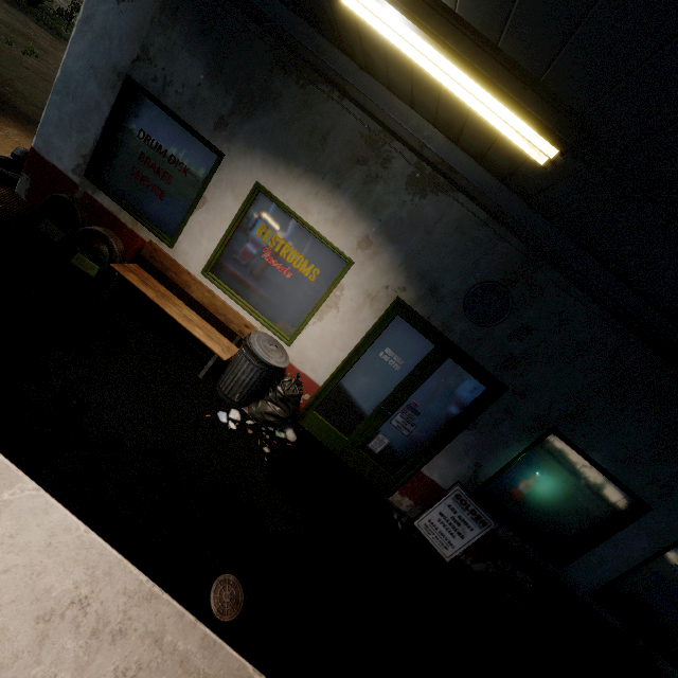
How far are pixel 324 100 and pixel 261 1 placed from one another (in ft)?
4.03

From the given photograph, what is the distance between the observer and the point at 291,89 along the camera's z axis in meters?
4.27

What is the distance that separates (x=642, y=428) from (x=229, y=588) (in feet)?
16.9

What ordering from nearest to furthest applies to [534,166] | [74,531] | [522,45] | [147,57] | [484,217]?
[522,45] → [74,531] → [534,166] → [484,217] → [147,57]

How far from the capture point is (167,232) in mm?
5121

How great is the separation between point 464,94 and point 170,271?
171 inches

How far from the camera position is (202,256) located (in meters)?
5.04

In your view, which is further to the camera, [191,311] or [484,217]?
[191,311]

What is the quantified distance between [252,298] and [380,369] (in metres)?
2.19

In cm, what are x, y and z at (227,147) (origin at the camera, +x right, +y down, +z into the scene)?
(-152, -260, 460)

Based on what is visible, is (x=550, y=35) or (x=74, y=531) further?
(x=74, y=531)

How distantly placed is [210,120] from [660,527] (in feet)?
26.9

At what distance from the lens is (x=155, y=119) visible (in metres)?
4.76

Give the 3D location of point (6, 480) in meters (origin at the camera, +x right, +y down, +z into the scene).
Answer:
(-2.31, 0.99, 2.36)

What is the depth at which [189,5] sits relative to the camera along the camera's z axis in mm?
4293

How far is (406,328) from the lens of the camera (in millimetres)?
4777

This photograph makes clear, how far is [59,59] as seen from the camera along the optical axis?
50.2 ft

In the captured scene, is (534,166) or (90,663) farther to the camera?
(534,166)

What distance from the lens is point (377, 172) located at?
430 cm

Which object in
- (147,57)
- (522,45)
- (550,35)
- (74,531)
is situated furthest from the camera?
(147,57)

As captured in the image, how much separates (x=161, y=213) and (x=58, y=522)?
13.8 ft

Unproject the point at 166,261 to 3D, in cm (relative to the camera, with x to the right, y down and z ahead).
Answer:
(-254, -115, 499)

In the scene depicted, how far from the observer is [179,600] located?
2635 millimetres
